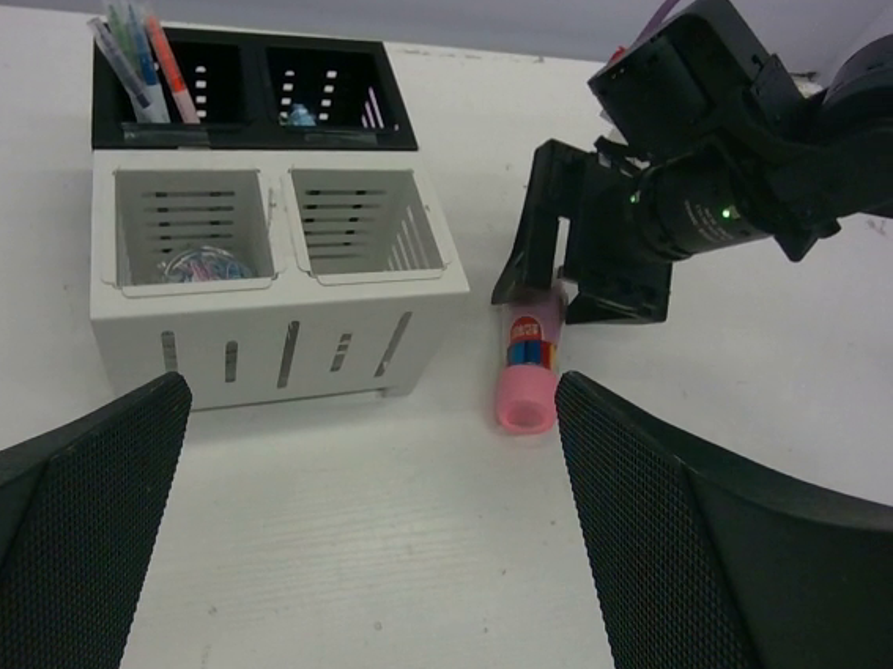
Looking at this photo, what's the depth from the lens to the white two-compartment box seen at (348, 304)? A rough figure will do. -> Estimated at 313 mm.
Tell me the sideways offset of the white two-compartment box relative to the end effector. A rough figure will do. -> It's 16 mm left.
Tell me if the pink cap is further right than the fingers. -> yes
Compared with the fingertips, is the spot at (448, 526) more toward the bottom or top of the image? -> The spot at (448, 526) is nearer the bottom of the image than the fingertips.
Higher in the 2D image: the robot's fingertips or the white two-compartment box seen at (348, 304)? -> In the 2D image, the white two-compartment box seen at (348, 304) appears higher than the robot's fingertips.
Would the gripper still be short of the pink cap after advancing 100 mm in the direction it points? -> yes
